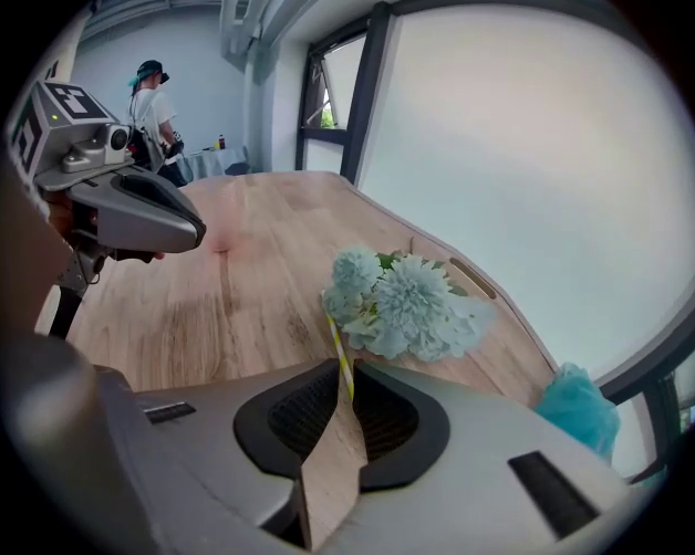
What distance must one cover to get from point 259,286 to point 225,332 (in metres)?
0.067

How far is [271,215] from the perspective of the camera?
31.3 centimetres

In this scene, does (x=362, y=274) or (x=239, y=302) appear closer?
(x=362, y=274)

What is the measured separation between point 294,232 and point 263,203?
0.148m

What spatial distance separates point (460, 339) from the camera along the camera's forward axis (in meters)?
0.116

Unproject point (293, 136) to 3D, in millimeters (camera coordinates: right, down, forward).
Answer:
(-508, -1323, 1251)

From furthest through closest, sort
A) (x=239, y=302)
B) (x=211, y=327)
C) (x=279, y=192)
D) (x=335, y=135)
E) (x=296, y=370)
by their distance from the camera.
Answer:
(x=335, y=135)
(x=279, y=192)
(x=239, y=302)
(x=211, y=327)
(x=296, y=370)

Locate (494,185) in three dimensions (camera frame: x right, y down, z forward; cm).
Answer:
(51.3, -32.4, 42.5)

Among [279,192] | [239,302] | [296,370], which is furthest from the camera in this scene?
[279,192]

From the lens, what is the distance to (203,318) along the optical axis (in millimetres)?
146

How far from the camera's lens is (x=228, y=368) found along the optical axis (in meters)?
0.122

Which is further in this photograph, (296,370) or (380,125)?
(380,125)

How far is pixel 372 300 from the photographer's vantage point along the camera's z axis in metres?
0.149

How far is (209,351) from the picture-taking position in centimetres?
12.7

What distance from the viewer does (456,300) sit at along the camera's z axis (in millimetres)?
117

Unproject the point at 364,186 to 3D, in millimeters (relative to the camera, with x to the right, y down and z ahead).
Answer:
(107, -578, 974)

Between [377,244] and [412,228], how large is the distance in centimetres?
13.9

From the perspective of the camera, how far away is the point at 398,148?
681 millimetres

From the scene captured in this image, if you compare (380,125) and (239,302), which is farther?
(380,125)

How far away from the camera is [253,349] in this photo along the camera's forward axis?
140 millimetres

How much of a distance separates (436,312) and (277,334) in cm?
14.5

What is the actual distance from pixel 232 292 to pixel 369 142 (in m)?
1.059

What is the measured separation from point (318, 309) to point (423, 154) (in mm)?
800
